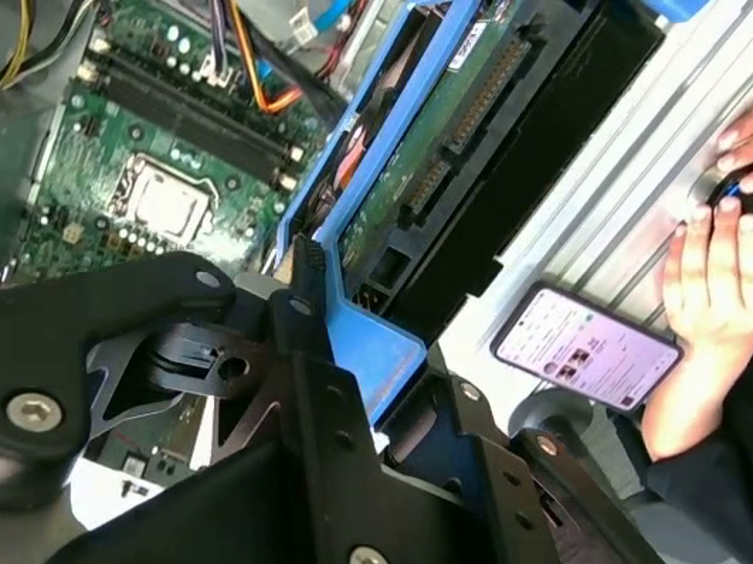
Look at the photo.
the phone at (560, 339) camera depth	0.49 metres
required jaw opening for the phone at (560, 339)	0.08 metres
